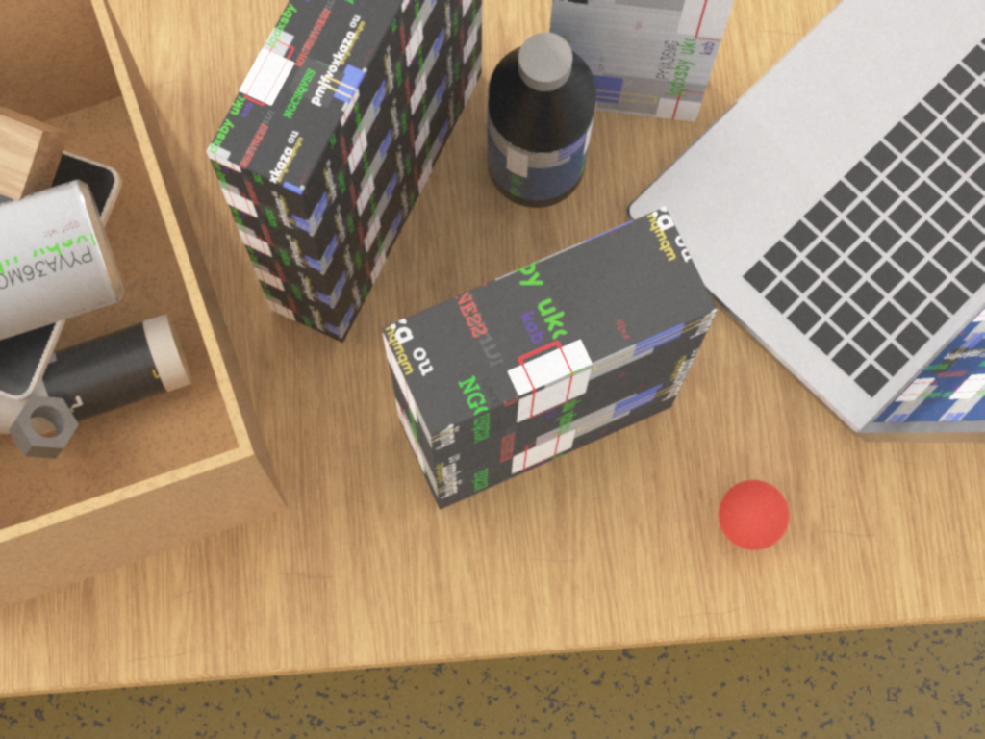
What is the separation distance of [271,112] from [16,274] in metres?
0.22

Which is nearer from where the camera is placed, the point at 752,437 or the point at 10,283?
the point at 10,283

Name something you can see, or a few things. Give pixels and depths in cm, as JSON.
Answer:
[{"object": "box", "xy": [548, 356], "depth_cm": 89.4}]

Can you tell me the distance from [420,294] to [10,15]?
0.30 m

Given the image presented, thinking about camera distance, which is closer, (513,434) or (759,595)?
(513,434)

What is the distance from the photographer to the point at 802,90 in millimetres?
1156

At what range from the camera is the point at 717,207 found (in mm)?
1136

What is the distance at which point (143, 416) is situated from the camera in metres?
1.11

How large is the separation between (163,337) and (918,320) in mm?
468

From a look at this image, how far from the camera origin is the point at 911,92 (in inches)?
45.54

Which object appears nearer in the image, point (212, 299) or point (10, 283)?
point (10, 283)

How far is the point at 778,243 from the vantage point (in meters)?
1.13

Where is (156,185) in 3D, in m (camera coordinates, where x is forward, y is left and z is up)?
(0.970, 0.183, 0.100)

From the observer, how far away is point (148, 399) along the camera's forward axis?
3.648 ft

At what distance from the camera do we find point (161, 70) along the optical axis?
1169 millimetres

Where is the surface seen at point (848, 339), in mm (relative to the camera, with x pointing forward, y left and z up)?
(1116, -223, 19)

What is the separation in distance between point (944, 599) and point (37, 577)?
1.781 feet

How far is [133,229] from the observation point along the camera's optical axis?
1139 mm
